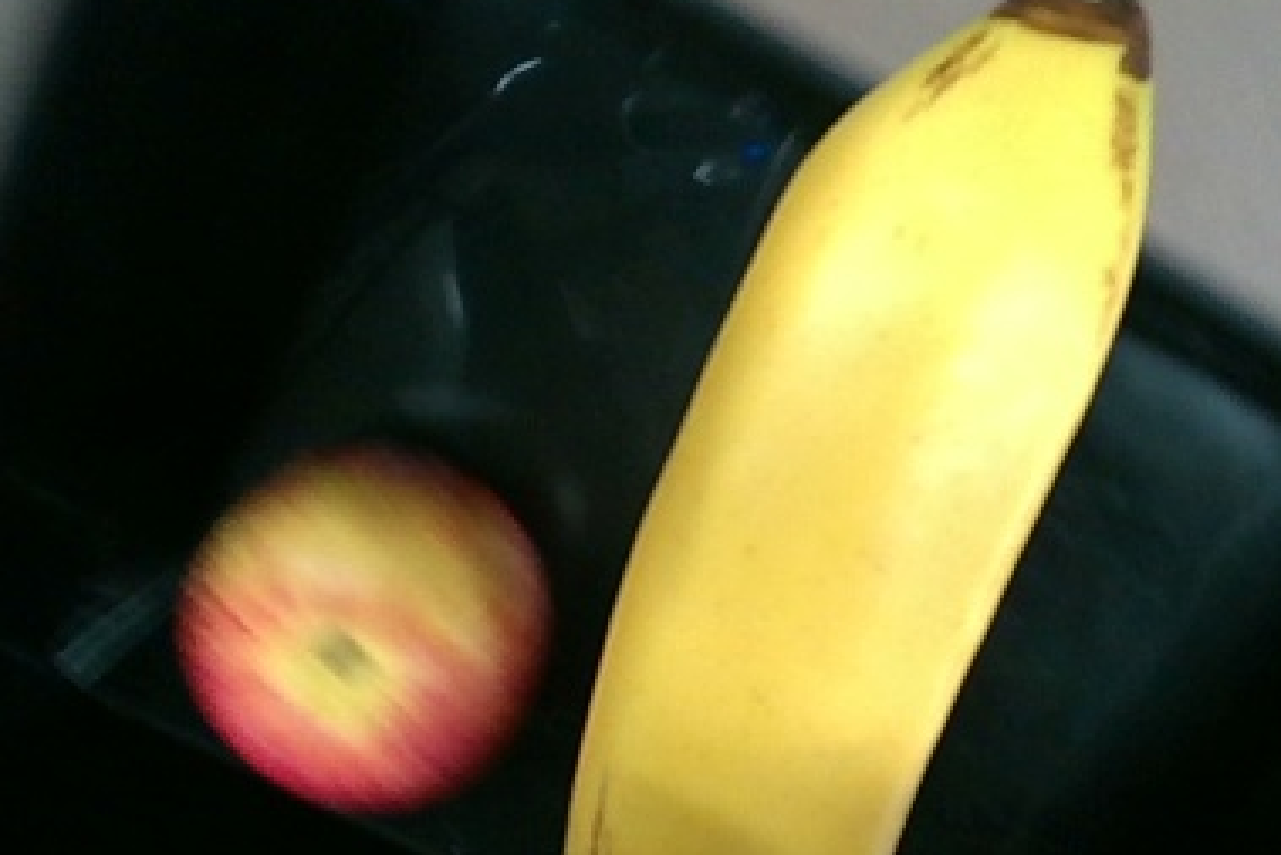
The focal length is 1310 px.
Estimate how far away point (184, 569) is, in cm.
33.6
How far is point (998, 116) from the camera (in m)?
0.114
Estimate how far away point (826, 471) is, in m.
0.118
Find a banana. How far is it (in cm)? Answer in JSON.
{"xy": [907, 356], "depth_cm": 11.5}
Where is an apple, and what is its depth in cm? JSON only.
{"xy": [366, 599], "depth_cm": 27.0}
